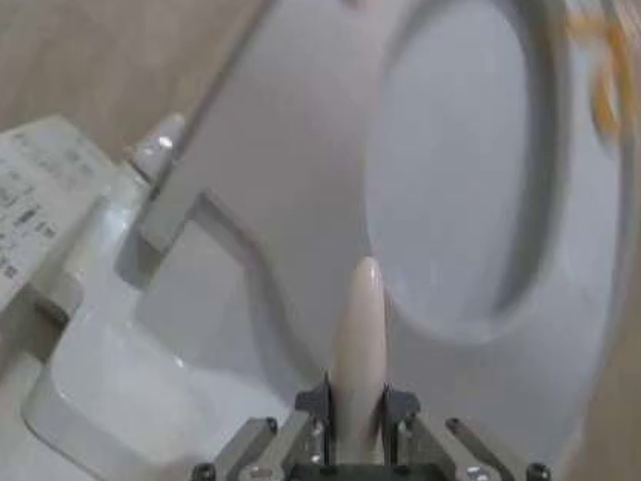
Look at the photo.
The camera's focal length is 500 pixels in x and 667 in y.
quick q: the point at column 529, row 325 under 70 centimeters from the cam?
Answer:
yes
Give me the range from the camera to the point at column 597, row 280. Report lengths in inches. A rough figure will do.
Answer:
Depth: 18 inches.
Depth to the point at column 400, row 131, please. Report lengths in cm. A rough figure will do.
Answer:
It's 46 centimeters away.
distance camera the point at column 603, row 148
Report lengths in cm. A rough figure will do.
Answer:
49 centimeters or so.
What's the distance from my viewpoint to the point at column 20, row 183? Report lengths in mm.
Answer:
Maybe 304 millimeters.
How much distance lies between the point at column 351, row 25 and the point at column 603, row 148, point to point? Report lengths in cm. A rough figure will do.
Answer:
Around 29 centimeters.
